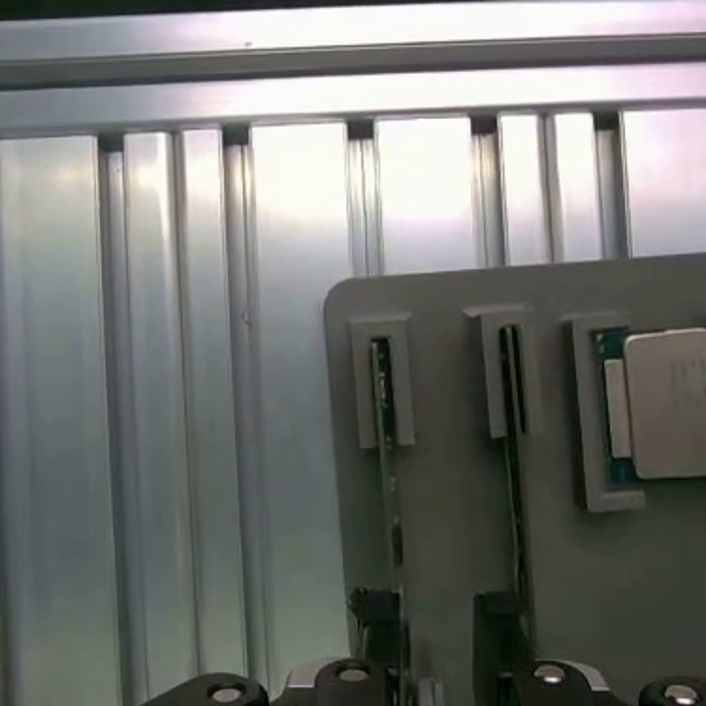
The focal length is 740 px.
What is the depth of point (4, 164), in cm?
23.3
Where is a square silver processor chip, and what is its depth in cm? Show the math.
Pixel: (693, 413)
Edge pixels: (686, 329), (699, 476)
Size in pixels = sqrt((699 - 686)**2 + (476 - 329)**2) = 148 px
True size ~ 4.3 cm
Depth = focal length * true size / size in pixels = 740 * 4.3 / 148 = 21.5 cm
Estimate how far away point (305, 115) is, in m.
0.24
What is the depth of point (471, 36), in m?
0.24
